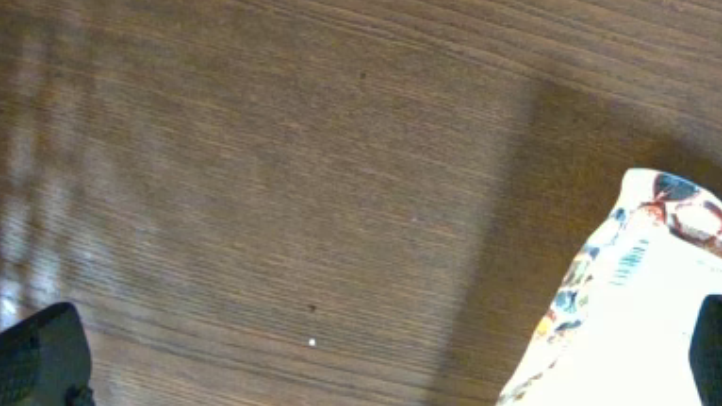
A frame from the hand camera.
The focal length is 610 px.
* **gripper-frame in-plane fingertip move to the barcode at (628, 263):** Right 9 cm and down 9 cm.
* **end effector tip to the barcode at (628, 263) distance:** 18 cm.
